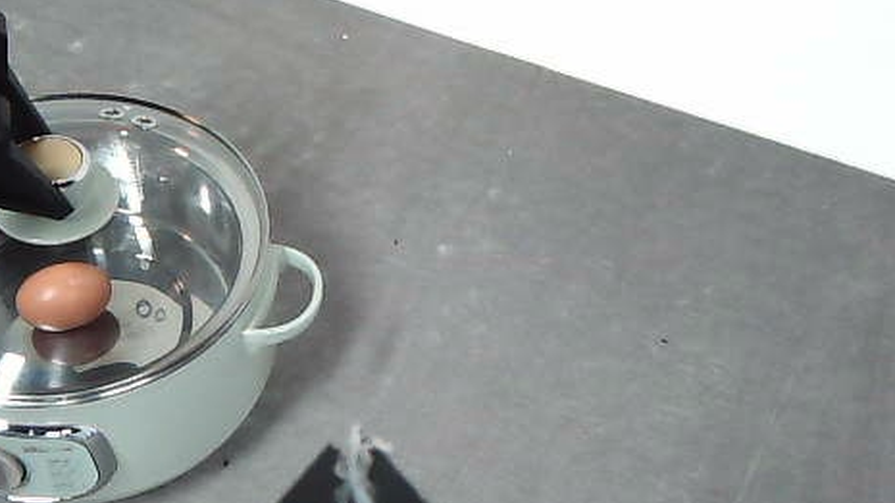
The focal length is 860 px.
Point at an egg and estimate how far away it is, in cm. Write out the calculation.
Location: (64, 295)
Endpoints: (16, 296), (108, 296)
Size in pixels = 108 − 16 = 92 px
Actual size ≈ 5.6 cm
Distance = focal length × actual size ÷ size in pixels = 860 × 5.6 ÷ 92 = 52.3 cm
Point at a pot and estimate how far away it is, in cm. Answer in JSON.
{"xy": [99, 411], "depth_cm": 45.4}
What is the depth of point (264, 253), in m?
0.51
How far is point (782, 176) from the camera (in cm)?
79.3
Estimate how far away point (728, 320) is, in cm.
68.5
